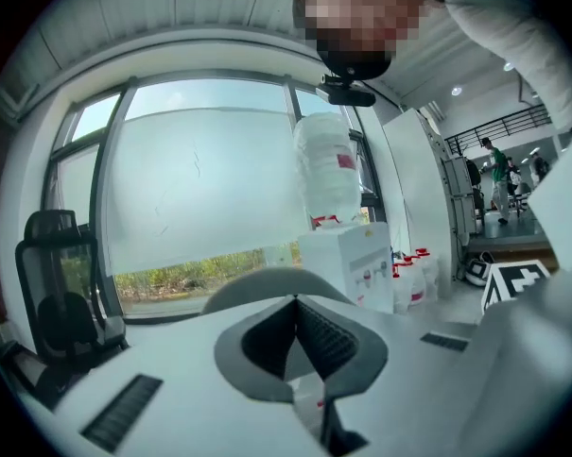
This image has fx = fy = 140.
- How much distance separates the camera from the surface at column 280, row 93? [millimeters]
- 1150 millimeters.
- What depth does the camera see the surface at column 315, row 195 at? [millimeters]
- 536 millimeters.
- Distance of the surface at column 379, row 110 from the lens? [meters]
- 1.213 meters.
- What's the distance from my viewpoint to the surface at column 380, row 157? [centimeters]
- 126.8 centimeters.
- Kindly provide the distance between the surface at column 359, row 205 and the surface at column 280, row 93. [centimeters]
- 150.4 centimeters.
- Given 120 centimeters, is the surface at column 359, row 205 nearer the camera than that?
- Yes.
